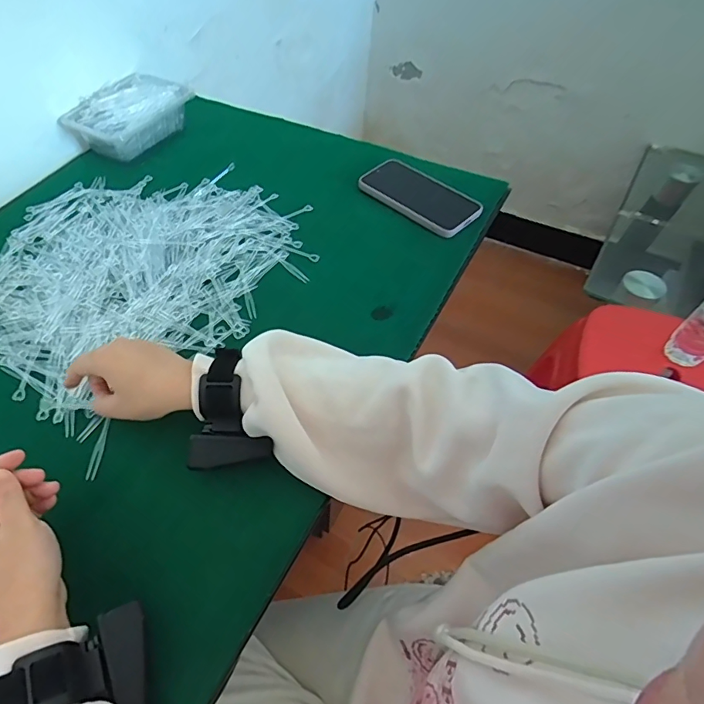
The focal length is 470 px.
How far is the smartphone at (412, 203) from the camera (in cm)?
62.3
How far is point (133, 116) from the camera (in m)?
0.713
